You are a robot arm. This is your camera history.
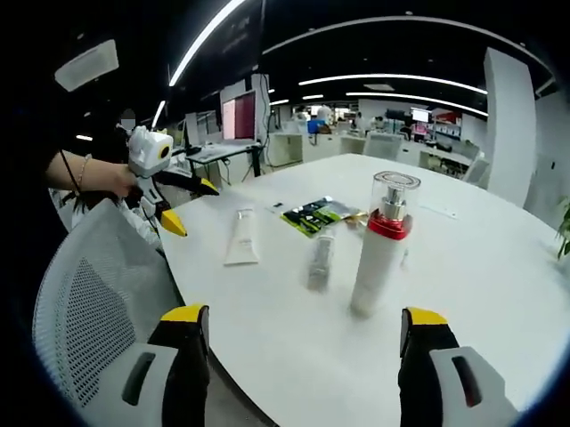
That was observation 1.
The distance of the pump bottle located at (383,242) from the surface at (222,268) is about 256mm.
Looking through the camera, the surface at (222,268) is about 294mm away.
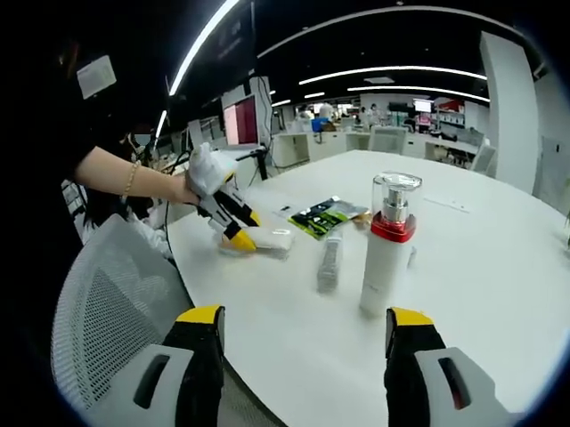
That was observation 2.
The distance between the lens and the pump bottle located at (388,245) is 146mm.
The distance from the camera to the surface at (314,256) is 322mm.
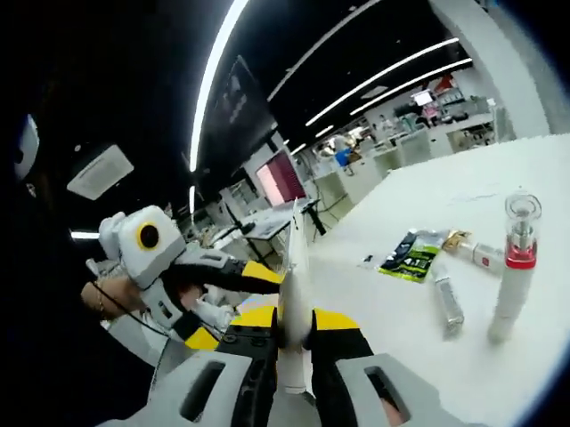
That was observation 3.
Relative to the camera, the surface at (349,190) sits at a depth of 3165mm.
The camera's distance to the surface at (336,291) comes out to 388mm.
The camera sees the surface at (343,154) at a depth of 3032mm.
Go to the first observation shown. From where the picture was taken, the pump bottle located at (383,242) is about 150mm away.
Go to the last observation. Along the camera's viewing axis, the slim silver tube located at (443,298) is 182mm out.
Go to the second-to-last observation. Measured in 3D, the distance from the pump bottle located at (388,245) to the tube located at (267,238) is 234mm.
